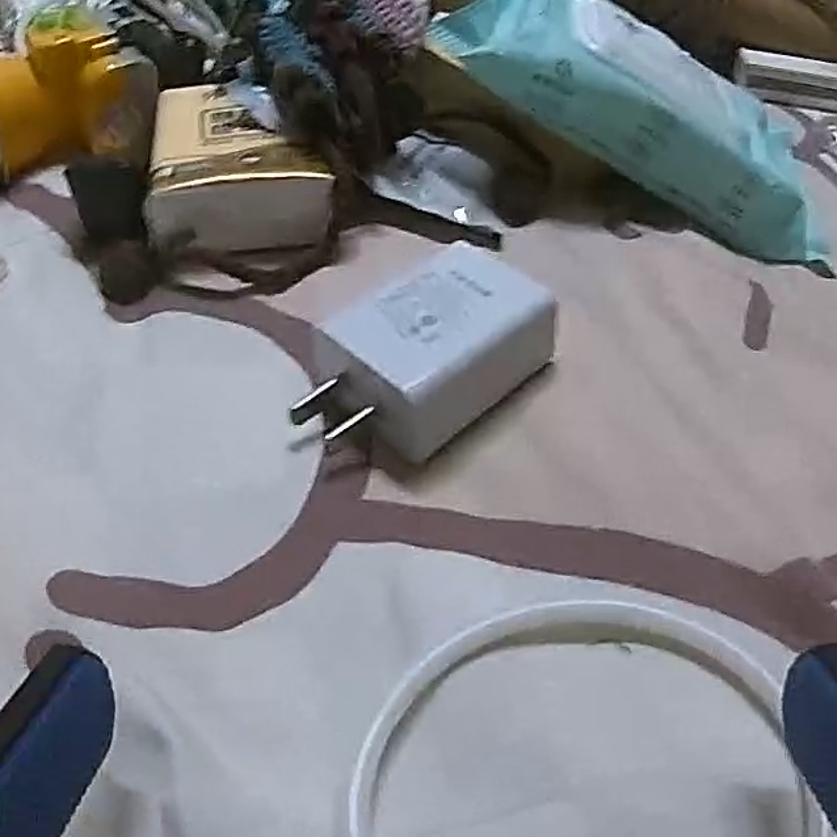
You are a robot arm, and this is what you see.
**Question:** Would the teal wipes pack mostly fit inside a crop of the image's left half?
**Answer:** no

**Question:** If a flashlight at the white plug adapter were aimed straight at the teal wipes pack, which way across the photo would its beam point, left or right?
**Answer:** right

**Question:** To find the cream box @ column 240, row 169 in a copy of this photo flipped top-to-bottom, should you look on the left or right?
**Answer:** left

